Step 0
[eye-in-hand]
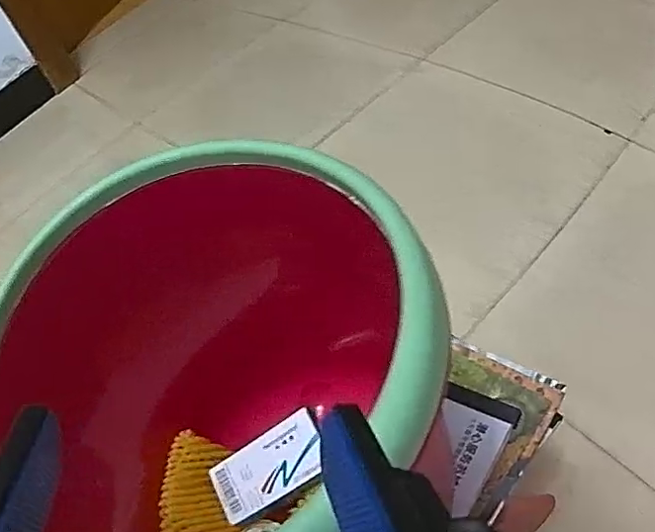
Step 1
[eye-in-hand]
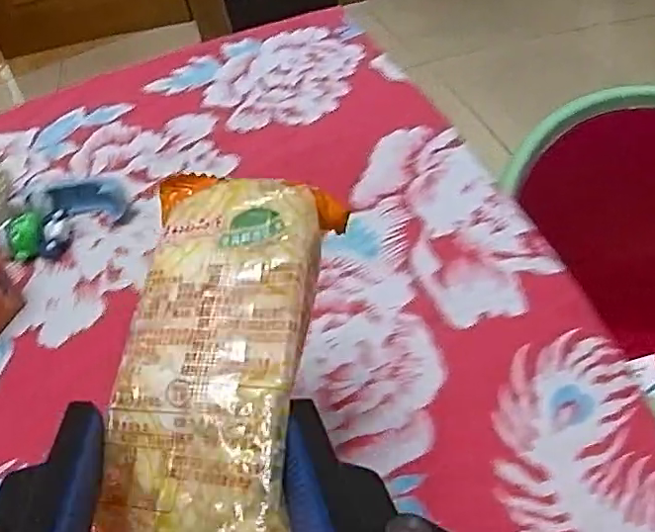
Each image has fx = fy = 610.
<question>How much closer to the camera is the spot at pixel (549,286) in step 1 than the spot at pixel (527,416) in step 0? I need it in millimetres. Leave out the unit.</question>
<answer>196</answer>
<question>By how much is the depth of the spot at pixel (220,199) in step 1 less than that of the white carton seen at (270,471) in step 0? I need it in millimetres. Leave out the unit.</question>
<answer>268</answer>
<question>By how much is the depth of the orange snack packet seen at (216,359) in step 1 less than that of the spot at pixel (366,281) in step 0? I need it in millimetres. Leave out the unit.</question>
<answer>210</answer>
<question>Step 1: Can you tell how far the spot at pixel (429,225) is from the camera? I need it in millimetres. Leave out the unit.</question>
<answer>274</answer>
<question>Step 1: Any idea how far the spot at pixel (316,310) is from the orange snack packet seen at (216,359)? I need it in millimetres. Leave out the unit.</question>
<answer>132</answer>
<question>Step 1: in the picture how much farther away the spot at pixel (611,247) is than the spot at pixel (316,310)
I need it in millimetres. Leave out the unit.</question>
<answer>175</answer>
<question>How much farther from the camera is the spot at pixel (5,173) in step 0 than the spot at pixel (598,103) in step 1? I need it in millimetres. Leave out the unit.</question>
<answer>1119</answer>
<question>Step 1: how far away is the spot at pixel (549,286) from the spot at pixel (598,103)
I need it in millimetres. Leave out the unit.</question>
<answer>181</answer>
